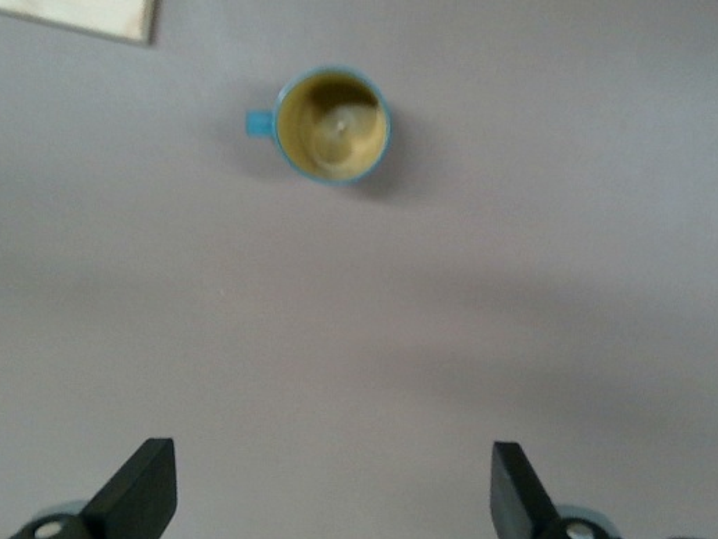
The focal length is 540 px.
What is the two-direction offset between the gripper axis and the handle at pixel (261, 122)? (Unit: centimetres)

8.0 to the left and 13.8 up

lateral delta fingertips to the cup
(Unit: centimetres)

2.5 to the left

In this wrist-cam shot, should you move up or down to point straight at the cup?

up

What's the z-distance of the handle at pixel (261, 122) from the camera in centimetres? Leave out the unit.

44.8

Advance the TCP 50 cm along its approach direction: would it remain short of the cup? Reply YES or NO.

NO

